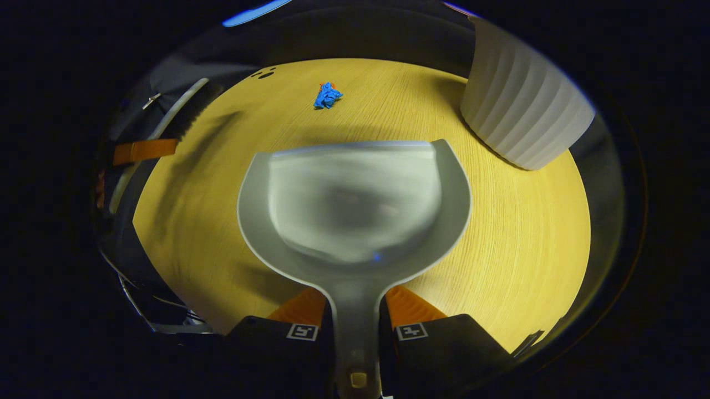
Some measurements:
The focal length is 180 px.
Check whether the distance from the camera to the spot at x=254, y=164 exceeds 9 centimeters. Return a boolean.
true
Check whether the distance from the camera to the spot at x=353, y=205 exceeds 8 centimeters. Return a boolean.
true
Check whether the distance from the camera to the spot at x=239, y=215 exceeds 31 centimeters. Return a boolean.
false
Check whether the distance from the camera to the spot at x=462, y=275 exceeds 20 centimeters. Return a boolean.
false
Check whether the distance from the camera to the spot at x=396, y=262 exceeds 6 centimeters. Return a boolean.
true
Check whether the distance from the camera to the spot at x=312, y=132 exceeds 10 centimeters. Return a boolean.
true
